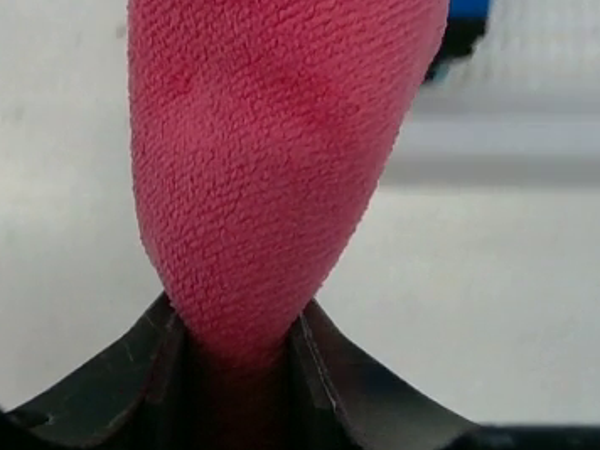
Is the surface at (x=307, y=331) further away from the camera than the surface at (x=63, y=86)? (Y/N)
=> N.
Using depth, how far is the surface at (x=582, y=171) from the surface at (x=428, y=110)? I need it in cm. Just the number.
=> 8.4
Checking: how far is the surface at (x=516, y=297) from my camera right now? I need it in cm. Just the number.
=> 34.6
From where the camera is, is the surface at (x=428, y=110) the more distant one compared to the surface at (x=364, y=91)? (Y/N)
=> Y.
